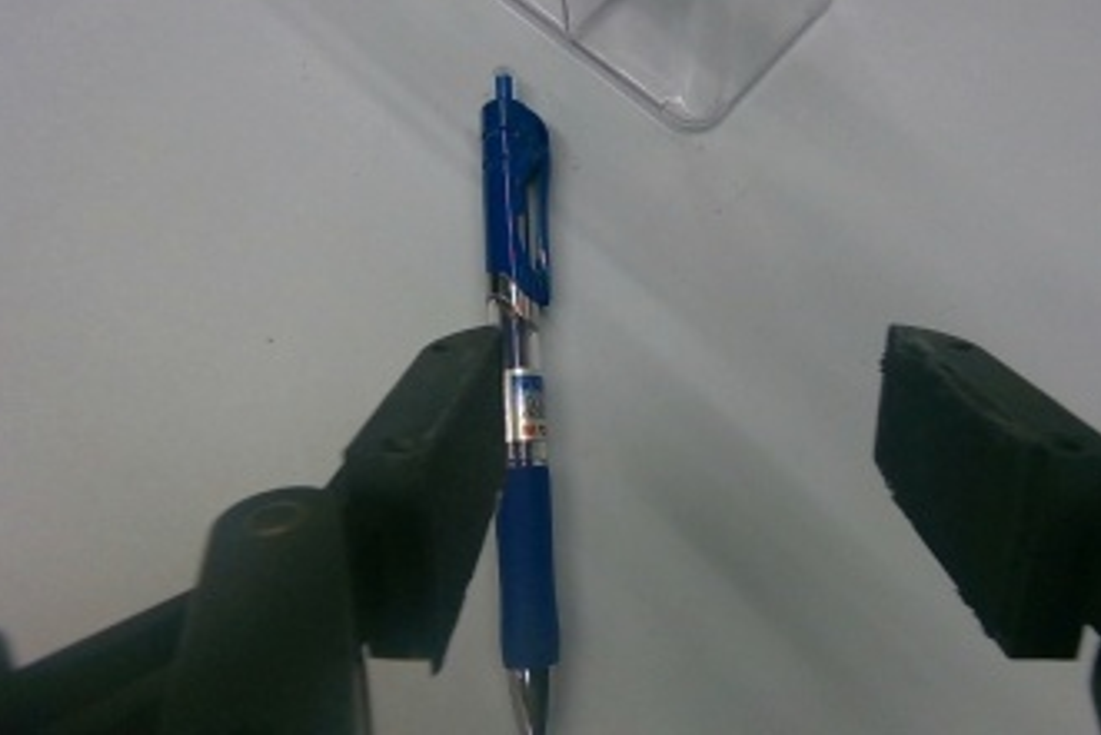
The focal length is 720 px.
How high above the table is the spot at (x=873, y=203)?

approximately 0.0 cm

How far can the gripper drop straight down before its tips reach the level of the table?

approximately 4.9 cm

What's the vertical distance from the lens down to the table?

approximately 16.0 cm

